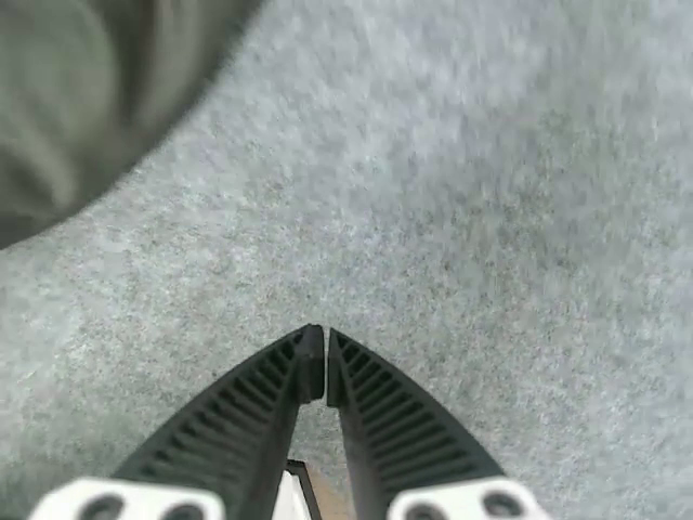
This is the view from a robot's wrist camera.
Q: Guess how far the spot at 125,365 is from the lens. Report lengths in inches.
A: 8.6
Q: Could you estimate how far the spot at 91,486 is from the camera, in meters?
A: 0.073
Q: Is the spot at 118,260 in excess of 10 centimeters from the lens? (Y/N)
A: Y.
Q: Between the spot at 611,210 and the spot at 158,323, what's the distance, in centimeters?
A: 21.7
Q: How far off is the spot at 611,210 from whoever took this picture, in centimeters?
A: 23.5
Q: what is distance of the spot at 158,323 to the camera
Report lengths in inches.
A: 8.6
